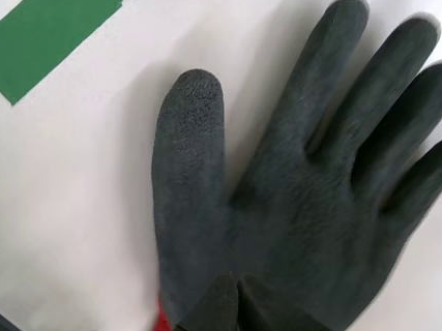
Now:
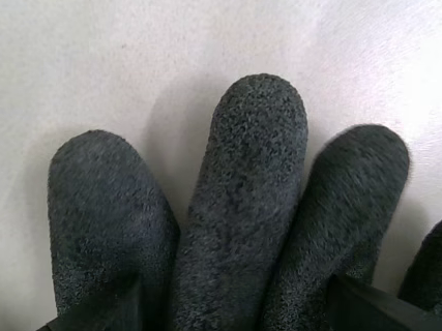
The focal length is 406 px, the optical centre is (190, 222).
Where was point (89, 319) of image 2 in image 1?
on the gripper
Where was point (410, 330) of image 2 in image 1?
on the gripper
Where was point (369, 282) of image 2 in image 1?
on the gripper
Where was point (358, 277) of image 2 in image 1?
on the gripper
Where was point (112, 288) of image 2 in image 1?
on the gripper
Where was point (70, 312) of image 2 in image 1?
on the gripper
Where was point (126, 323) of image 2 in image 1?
on the gripper
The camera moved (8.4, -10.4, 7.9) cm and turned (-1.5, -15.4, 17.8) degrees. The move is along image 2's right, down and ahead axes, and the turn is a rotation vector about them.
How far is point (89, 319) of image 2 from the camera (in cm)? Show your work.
In image 1: it moves with the camera, so can't triangulate
Estimated depth ≈ 7.4 cm
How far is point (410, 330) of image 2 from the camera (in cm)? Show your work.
In image 1: it moves with the camera, so can't triangulate
Estimated depth ≈ 7.1 cm
